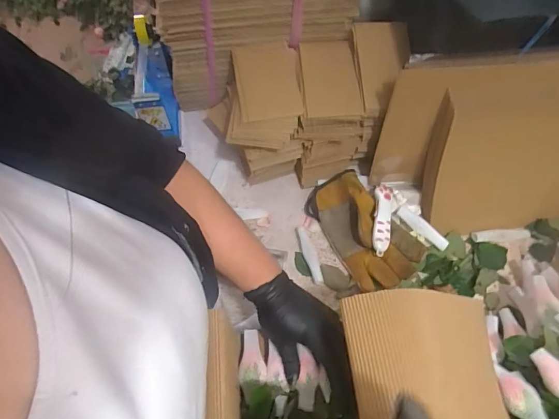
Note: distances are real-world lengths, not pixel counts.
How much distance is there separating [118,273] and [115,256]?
1.1cm

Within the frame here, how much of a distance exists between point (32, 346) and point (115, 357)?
0.136ft

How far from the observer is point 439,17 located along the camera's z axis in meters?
0.566

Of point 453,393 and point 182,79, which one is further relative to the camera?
point 182,79

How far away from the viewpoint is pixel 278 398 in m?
0.460

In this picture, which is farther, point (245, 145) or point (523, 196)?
point (523, 196)

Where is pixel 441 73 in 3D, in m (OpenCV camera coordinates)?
(0.202, -0.170, 0.497)

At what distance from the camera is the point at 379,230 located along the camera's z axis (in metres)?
0.596

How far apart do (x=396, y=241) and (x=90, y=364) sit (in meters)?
0.474

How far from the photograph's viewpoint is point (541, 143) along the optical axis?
590 millimetres

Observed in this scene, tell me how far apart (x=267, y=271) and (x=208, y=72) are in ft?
1.206

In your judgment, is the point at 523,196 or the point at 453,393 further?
the point at 523,196

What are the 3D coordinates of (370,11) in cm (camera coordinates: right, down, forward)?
(14.7, -31.8, 64.1)

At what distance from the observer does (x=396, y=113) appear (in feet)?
1.850

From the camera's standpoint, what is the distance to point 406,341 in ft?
1.169

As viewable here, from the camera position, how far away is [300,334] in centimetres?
44.2

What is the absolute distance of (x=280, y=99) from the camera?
568 mm

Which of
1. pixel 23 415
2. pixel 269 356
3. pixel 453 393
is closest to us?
pixel 23 415

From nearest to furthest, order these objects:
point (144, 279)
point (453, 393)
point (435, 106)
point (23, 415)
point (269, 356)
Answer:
1. point (23, 415)
2. point (144, 279)
3. point (453, 393)
4. point (269, 356)
5. point (435, 106)

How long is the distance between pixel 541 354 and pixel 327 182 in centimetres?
35.9

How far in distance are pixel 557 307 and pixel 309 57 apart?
471mm

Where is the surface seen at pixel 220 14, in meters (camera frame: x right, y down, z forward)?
(-0.082, -0.271, 0.555)

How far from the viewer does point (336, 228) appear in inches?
24.36
